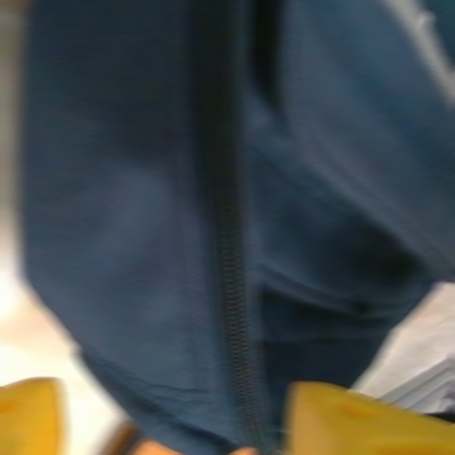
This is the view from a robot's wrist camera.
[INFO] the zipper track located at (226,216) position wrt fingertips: 0.01 m to the right, 0.02 m up and 0.03 m forward
